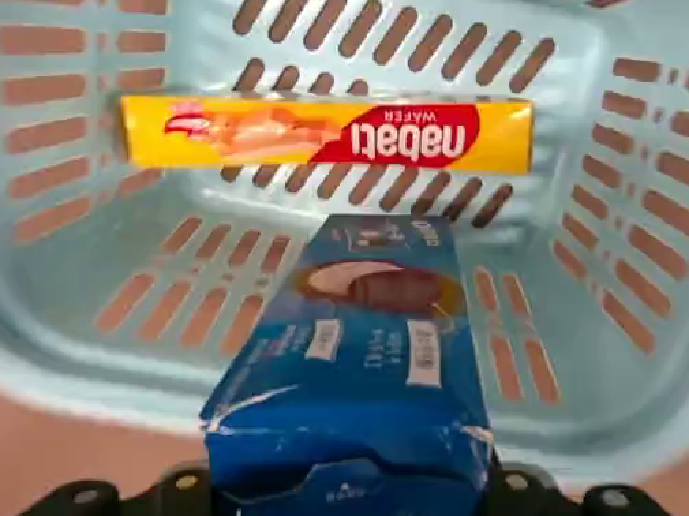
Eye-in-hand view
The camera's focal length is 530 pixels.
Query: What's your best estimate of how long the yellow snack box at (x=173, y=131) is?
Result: about 194 mm
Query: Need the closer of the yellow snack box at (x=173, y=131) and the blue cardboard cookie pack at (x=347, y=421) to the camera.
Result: the blue cardboard cookie pack
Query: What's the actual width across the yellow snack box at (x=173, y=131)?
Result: about 29 mm
